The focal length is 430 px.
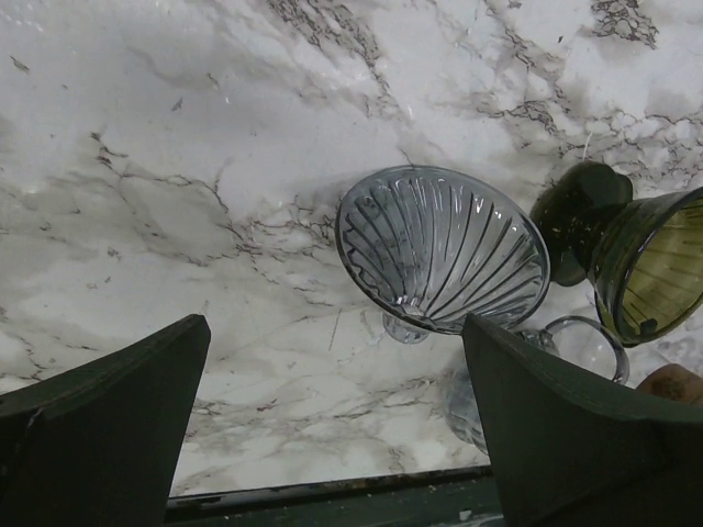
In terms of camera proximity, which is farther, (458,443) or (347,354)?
(458,443)

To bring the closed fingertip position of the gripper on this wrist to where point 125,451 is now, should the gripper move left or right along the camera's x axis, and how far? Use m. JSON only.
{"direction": "left", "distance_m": 0.044}

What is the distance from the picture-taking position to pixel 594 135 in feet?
0.977

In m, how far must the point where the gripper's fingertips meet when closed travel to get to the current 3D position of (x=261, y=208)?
0.099

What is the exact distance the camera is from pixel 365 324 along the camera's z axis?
0.287m

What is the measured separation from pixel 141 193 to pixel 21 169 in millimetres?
45

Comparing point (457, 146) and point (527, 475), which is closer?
point (527, 475)

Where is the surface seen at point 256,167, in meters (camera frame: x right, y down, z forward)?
(-0.049, -0.050, 0.214)

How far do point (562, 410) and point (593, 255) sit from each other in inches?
8.61

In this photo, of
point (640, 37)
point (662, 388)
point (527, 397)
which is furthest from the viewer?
point (662, 388)

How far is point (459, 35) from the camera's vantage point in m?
0.227

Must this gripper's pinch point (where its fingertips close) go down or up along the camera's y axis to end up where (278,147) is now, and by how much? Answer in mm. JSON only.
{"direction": "up", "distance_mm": 79}

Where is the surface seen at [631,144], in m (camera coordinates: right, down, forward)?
(0.205, -0.092, 0.316)

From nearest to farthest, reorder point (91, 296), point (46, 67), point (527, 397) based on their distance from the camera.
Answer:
point (527, 397)
point (46, 67)
point (91, 296)

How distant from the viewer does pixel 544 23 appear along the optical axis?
0.244 metres

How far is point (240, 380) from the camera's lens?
0.265 m

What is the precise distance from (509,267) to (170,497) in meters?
0.263

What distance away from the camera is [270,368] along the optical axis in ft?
0.889

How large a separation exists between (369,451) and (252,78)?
286 millimetres

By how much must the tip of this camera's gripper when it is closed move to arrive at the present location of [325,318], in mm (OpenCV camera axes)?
(-12, 13, 122)

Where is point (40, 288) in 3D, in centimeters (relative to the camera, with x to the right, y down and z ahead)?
(-14.6, 0.9, 19.7)

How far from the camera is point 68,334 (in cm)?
21.2

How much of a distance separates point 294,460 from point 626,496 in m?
0.288

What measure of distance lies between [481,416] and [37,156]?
0.198m

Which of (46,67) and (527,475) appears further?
(46,67)

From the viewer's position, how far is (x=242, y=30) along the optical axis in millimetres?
186

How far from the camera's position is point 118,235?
0.660 feet
